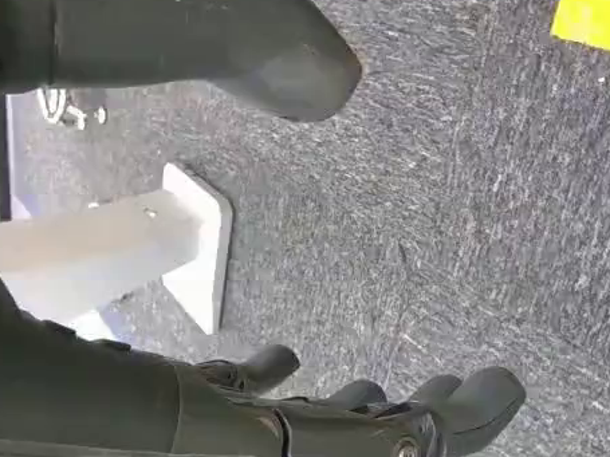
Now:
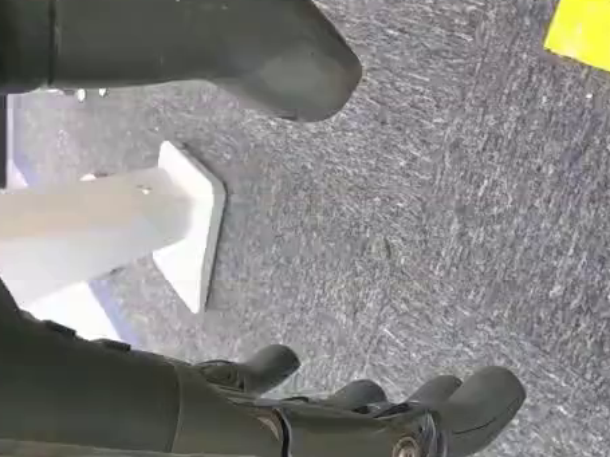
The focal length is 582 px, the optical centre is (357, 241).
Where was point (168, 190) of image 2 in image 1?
[174, 212]
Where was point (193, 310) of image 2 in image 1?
[207, 331]
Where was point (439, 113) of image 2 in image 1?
[446, 111]
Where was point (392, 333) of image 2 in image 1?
[413, 339]
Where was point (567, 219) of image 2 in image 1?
[588, 207]
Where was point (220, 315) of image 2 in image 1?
[235, 335]
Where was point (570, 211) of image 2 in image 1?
[590, 199]
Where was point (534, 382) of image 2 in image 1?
[565, 378]
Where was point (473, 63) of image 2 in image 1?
[479, 57]
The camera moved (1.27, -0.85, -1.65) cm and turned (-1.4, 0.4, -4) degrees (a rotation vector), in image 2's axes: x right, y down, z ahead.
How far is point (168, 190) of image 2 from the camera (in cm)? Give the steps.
Same point in image 1: (174, 212)
Lens distortion: small
With the camera's turn undone = (174, 212) rotated by (1.4, -0.4, 4) degrees = (172, 185)
Disparity in y = 185 - 190 = -5 px, too small to triangulate
Depth ≈ 118.0 cm
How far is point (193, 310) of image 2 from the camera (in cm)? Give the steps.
Same point in image 1: (207, 331)
Lens distortion: small
With the camera's turn undone = (207, 331) rotated by (1.4, -0.4, 4) degrees = (198, 306)
Disparity in x = 198 - 193 = 5 px, too small to triangulate
Depth ≈ 121.7 cm
